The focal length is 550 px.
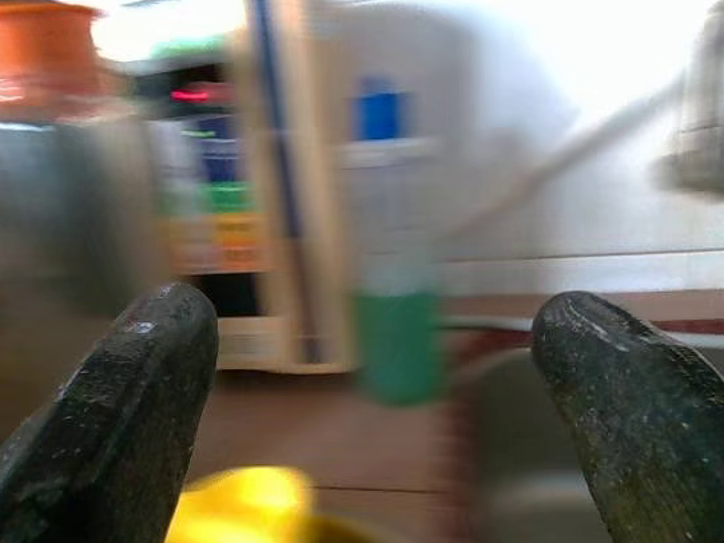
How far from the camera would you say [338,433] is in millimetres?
334

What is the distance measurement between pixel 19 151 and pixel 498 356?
34.5cm

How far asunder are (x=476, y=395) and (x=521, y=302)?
12.8 cm

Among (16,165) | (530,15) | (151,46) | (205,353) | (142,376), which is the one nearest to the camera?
(142,376)

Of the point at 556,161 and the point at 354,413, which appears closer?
the point at 354,413

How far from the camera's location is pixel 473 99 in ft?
1.519

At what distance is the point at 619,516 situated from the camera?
0.077 m

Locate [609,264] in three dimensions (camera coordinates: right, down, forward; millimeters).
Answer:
(225, -7, 492)

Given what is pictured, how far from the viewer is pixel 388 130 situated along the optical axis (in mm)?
312

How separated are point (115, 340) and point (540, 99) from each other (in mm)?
451

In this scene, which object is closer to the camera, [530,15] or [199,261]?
[199,261]

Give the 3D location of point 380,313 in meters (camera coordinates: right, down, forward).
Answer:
(0.011, 0.026, 0.333)

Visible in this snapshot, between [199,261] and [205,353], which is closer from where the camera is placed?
[205,353]

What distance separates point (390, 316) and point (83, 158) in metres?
0.189

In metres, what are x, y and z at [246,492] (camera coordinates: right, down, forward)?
(-0.046, 0.088, 0.209)

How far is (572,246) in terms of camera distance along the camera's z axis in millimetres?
492

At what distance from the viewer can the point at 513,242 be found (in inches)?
19.58

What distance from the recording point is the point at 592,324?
8.5 centimetres

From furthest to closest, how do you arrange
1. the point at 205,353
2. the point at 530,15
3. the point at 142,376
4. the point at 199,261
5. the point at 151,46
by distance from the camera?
the point at 530,15 > the point at 199,261 > the point at 151,46 > the point at 205,353 > the point at 142,376

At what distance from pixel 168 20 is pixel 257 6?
0.176 ft

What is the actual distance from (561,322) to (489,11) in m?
0.420

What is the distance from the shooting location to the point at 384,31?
457 millimetres

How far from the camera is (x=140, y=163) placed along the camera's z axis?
0.265m
